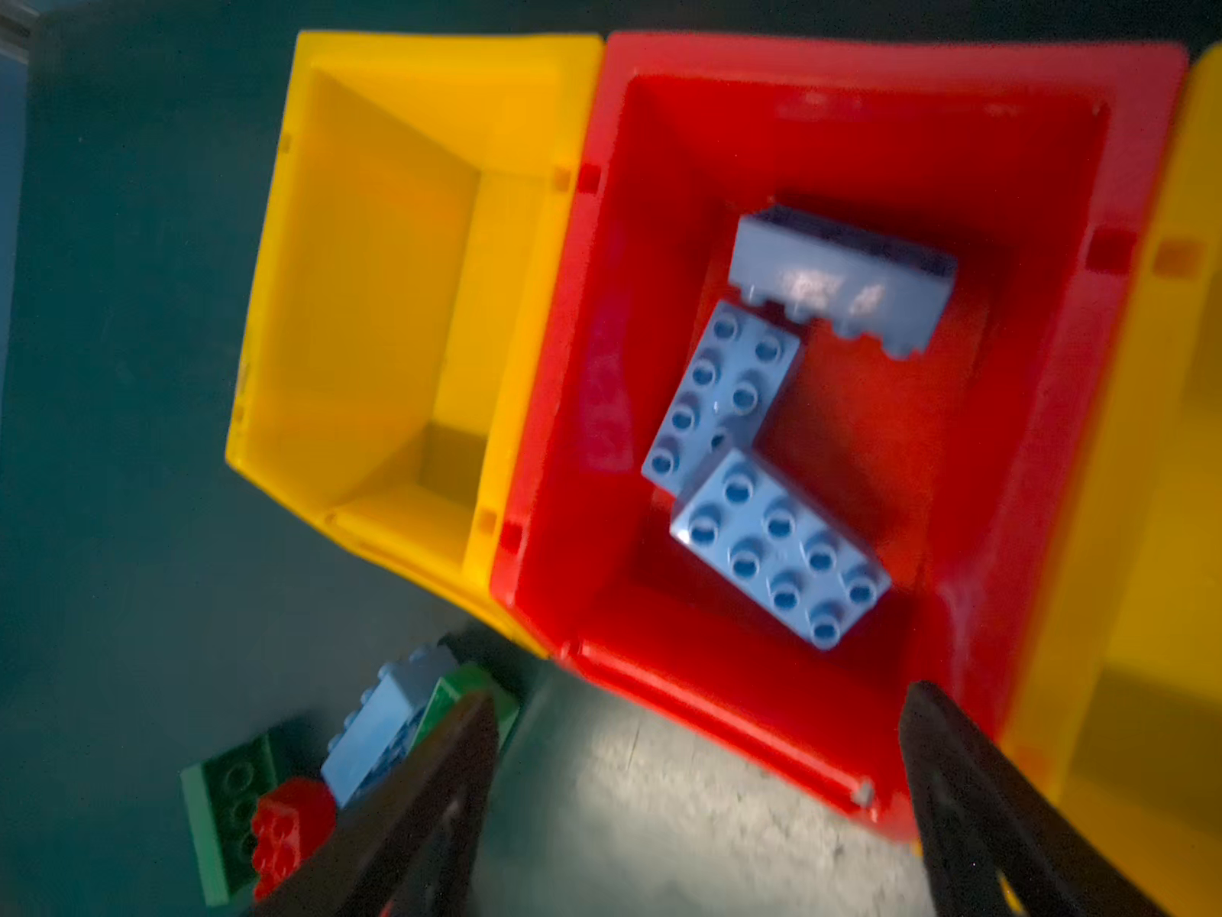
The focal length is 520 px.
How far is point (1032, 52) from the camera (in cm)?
9.7
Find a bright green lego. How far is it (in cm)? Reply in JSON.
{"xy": [226, 785], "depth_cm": 26.6}
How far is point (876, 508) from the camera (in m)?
0.17
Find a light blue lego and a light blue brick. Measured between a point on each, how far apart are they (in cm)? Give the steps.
Light blue lego: pixel (750, 523), depth ~ 15.1 cm
Light blue brick: pixel (872, 281), depth ~ 14.5 cm
Offset across the image ~ 7.3 cm
Depth offset = 15.1 - 14.5 = 0.6 cm
Straight-line distance = sqrt(offset across the image**2 + depth offset**2) = sqrt(7.3**2 + 0.6**2) = 7.3 cm
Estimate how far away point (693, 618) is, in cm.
18.5
